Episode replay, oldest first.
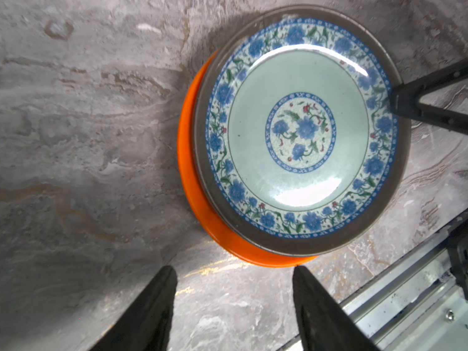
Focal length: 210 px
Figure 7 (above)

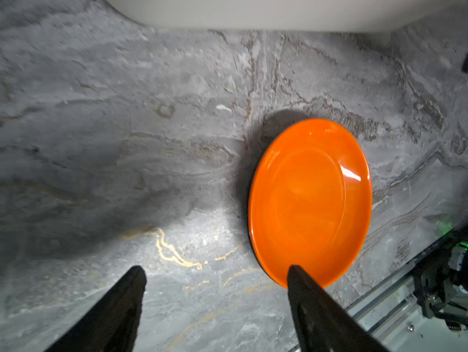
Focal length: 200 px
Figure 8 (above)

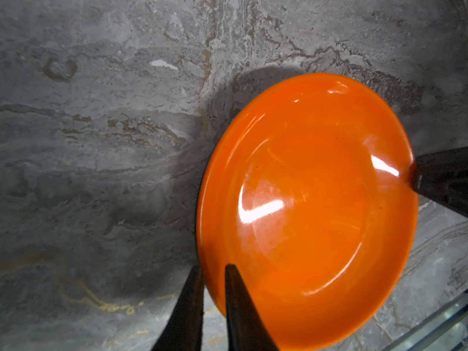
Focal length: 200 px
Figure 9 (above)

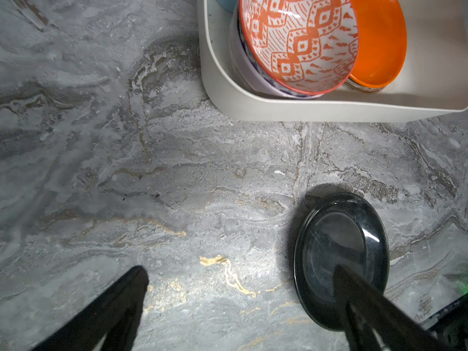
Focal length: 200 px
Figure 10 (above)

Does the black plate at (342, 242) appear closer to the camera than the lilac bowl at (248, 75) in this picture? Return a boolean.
False
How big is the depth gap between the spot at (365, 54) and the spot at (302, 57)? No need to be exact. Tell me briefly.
6cm, approximately.
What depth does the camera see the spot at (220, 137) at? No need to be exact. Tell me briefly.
Somewhere near 22cm.
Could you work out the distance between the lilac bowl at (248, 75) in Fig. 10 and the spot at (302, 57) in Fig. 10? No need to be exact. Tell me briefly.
About 8cm apart.
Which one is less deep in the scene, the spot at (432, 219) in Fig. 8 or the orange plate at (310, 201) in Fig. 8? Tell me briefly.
Looks like the orange plate at (310, 201) in Fig. 8.
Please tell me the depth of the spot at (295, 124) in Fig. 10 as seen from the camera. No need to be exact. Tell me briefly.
The depth is 25cm.
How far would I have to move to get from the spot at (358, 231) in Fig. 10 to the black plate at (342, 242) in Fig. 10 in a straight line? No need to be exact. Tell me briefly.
Looks like 3cm.
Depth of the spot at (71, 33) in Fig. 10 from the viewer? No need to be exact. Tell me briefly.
It's 18cm away.
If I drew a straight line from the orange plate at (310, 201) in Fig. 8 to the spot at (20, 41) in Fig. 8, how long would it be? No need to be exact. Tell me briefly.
roughly 26cm
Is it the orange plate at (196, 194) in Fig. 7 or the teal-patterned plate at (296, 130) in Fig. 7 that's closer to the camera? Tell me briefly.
That would be the orange plate.
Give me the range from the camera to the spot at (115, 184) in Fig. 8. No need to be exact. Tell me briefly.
Close to 14cm.
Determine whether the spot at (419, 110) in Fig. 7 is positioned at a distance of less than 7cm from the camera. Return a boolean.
False
